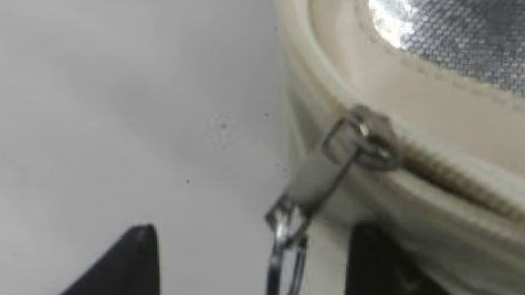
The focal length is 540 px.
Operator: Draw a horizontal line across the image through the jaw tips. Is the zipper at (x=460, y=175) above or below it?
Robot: above
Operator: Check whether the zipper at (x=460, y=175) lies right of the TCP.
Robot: yes
